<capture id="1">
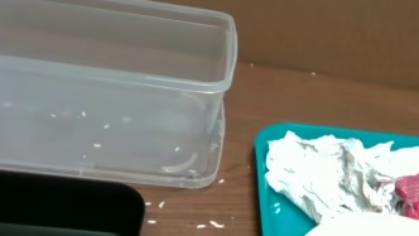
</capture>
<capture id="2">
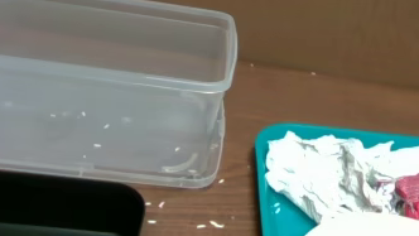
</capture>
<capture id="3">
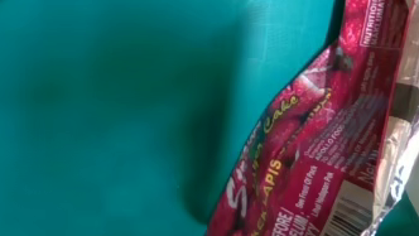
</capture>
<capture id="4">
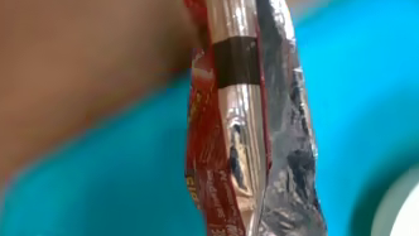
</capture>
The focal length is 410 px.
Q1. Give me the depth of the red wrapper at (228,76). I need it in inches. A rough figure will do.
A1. 3

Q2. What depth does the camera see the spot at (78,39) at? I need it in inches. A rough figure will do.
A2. 10

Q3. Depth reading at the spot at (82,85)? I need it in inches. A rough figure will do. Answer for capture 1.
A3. 12

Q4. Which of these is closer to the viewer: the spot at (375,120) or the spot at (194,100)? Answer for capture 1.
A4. spot at (194,100)

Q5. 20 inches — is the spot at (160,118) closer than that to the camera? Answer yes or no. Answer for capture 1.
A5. Yes

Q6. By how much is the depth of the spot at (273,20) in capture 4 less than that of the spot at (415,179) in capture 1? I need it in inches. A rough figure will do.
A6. 10

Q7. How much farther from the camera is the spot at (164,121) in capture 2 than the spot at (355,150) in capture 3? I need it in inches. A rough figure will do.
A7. 9

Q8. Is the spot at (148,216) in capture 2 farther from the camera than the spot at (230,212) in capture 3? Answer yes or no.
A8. Yes

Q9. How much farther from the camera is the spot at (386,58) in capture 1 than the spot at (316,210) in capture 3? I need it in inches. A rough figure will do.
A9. 19

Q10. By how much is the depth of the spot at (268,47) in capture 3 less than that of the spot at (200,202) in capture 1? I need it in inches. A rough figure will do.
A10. 8

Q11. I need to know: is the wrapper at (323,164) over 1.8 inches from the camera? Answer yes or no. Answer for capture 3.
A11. Yes

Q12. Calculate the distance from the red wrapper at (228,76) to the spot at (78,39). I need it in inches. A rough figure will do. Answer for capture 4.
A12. 7

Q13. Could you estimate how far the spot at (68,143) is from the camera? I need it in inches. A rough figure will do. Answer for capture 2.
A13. 14

